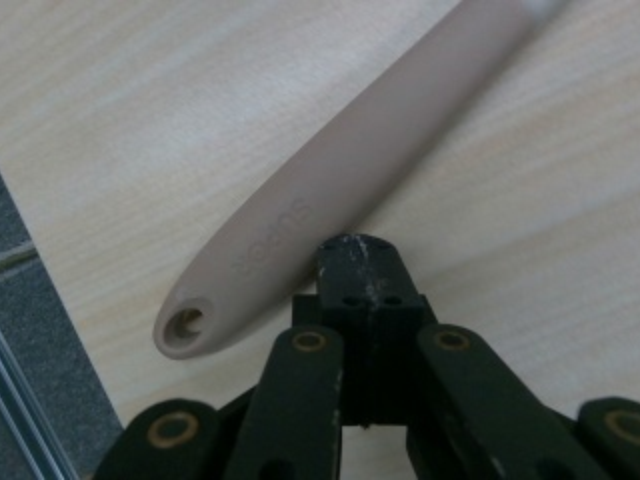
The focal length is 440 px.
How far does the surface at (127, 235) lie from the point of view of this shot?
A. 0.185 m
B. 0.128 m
B
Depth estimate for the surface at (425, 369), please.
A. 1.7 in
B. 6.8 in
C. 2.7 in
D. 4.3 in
C
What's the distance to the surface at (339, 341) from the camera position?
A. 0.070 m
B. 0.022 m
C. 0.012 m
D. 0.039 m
A
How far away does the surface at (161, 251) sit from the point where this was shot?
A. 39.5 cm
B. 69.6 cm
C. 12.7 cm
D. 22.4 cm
C
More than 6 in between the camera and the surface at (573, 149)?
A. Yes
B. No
B
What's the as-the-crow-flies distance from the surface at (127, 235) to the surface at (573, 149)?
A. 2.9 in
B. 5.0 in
B
